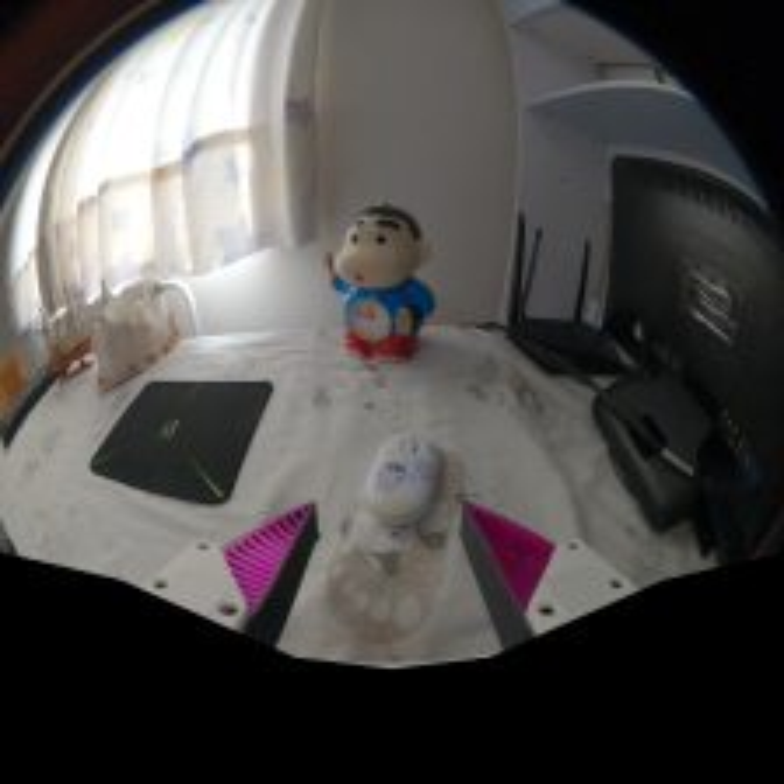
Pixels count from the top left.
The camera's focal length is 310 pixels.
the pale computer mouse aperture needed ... 0.066 m
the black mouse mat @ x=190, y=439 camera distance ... 0.307 m
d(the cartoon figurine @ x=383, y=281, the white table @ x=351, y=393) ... 0.148 m
